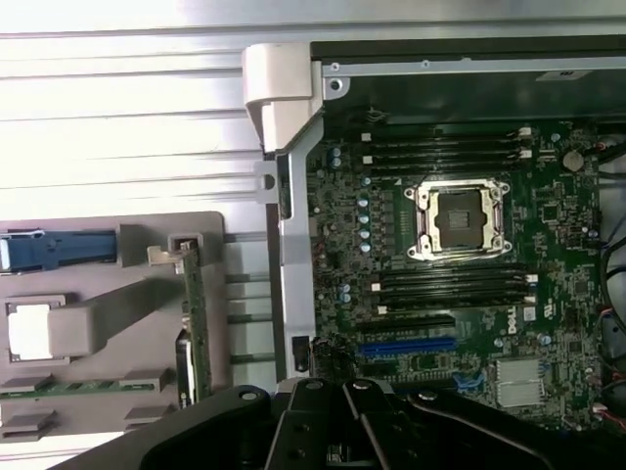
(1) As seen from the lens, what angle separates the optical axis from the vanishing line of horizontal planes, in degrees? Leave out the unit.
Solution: 88
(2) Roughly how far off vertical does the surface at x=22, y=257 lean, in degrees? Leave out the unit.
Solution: 13
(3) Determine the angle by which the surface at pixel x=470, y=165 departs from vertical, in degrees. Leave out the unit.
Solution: 86
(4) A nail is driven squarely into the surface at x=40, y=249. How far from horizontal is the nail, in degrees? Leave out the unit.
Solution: 9
